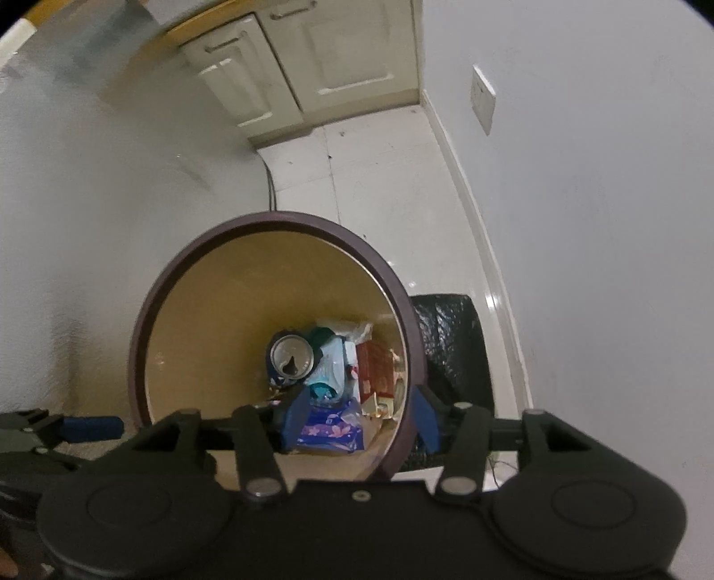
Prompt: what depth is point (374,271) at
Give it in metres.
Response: about 0.228 metres

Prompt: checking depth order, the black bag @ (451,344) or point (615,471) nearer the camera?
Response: point (615,471)

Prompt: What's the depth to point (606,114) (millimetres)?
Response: about 195 millimetres

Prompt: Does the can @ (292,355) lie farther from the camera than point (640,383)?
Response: yep

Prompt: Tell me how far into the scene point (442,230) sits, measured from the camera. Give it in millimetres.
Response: about 767 millimetres

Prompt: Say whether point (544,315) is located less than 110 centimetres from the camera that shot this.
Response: yep

